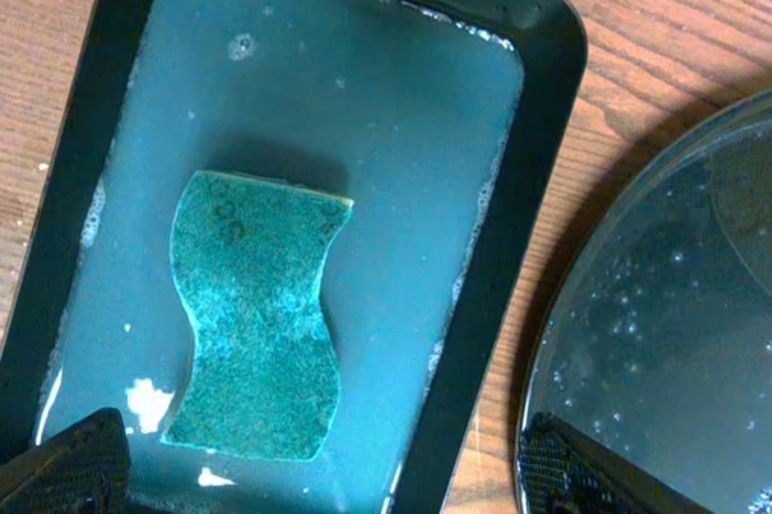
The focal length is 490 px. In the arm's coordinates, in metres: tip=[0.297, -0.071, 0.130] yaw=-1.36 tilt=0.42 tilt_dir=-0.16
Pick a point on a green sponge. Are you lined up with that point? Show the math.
Green sponge: pixel (261, 316)
Spot straight below the gripper: (280, 328)
Error right in the image ≈ -0.008 m
Error up in the image ≈ 0.005 m
Image right, in the arm's axes = (cos(yaw), sin(yaw)) = (cos(-1.36), sin(-1.36)) = (0.209, -0.978)
Image up, in the arm's axes = (-sin(yaw), cos(yaw)) = (0.978, 0.209)
Move = error right · image right + error up · image up = -0.008 · (0.209, -0.978) + 0.005 · (0.978, 0.209) = (0.003, 0.009) m
Target = tip + move = (0.297, -0.071) + (0.003, 0.009) = (0.300, -0.062) m
Length of the move = √(0.003² + 0.009²) = 0.009 m
Lined up (within 0.02 m)? 0.009 < 0.02, so yes
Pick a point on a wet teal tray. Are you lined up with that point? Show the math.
Wet teal tray: pixel (527, 217)
Spot straight below the gripper: (280, 328)
Error right in the image ≈ 0.110 m
Error up in the image ≈ 0.047 m
Image right, in the arm's axes = (cos(yaw), sin(yaw)) = (cos(-1.36), sin(-1.36)) = (0.209, -0.978)
Image up, in the arm's axes = (-sin(yaw), cos(yaw)) = (0.978, 0.209)
Move = error right · image right + error up · image up = 0.110 · (0.209, -0.978) + 0.047 · (0.978, 0.209) = (0.069, -0.098) m
Target = tip + move = (0.297, -0.071) + (0.069, -0.098) = (0.366, -0.169) m
Length of the move = √(0.069² + (-0.098)²) = 0.120 m
Lined up (within 0.02 m)? 0.120 ≥ 0.02, so no
